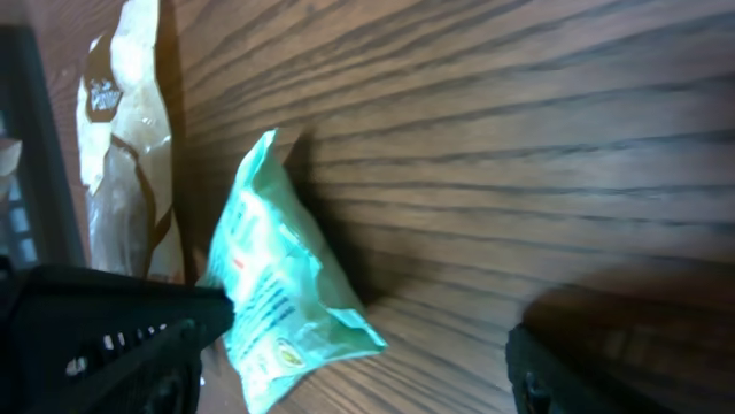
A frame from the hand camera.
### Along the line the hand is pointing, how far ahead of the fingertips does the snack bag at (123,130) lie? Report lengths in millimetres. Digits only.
134

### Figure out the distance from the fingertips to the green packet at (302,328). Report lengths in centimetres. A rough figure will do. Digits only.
3

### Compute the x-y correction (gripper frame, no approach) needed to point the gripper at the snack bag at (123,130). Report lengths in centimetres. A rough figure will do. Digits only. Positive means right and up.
(-14, 2)

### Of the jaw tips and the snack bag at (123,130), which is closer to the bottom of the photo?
the jaw tips

